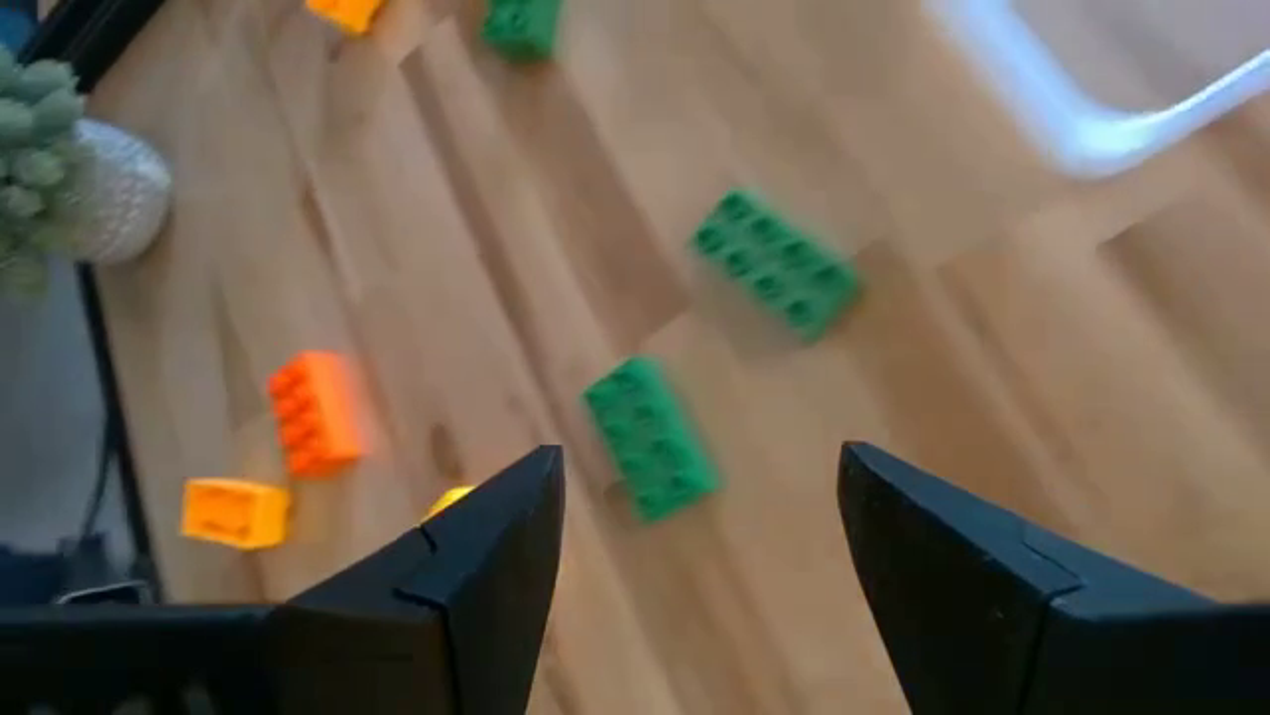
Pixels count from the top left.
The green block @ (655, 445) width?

Best guess: 1.4 inches.

